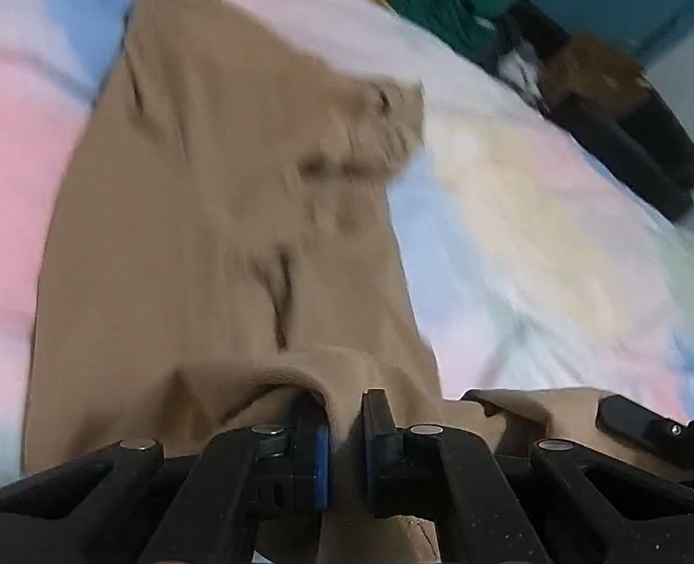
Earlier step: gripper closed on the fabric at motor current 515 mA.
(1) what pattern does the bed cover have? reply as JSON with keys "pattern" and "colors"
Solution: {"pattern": "soft blurred patches", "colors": ["pink", "blue", "yellow", "white"]}
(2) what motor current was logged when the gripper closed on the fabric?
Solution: 515 mA
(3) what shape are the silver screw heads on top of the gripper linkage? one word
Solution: Round
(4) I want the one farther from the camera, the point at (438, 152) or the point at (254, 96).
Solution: point at (438, 152)
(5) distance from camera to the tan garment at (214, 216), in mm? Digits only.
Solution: 367
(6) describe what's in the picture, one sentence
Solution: A black two-jaw gripper is pinching a fold of a tan cloth item spread out on a bed with a pastel cover, with some dark and brown items in the background at the top right.
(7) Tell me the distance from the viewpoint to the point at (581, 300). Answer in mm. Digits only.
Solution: 742
